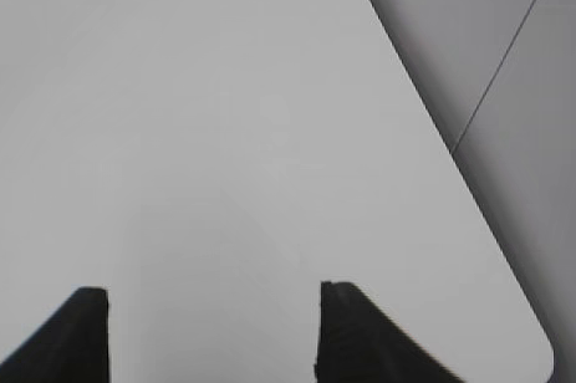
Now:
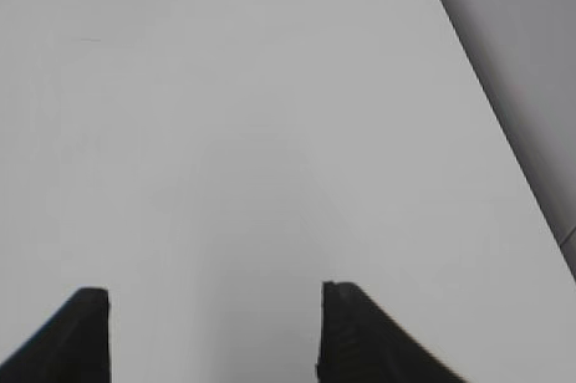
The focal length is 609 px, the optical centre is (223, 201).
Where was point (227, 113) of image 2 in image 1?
[150, 36]
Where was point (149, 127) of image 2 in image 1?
[73, 48]
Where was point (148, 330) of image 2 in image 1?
[73, 226]
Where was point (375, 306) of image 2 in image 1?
on the gripper
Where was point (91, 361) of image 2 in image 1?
on the gripper
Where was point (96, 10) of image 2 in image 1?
out of view
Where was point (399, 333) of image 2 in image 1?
on the gripper
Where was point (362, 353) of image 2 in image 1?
on the gripper
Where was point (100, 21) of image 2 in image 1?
out of view
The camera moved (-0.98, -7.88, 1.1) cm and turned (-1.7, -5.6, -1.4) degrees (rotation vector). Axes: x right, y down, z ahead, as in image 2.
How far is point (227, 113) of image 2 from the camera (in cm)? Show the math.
Match in image 1: (150, 36)
Lens distortion: small
Corrected for the turn = (150, 36) rotated by (1.7, 5.6, 1.4) degrees = (214, 17)
Shift in y = 17 − 113 = -96 px
Pixels from centre = 17 − 201 = -184 px
Depth = (focal length × move down − pixels from centre × move ahead) / shift = (609 × (-7.88) − (-184) × 1.1) / (-96) = (-4798.92 − (-202.4)) / (-96) = -4596.52 / (-96) = 47.9 cm
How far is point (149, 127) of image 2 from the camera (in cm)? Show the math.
Match in image 1: (73, 48)
Lens distortion: small
Corrected for the turn = (73, 48) rotated by (1.7, 5.6, 1.4) degrees = (138, 29)
Shift in y = 29 − 127 = -98 px
Pixels from centre = 29 − 201 = -172 px
Depth = (focal length × move down − pixels from centre × move ahead) / shift = (609 × (-7.88) − (-172) × 1.1) / (-98) = (-4798.92 − (-189.2)) / (-98) = -4609.72 / (-98) = 47.0 cm
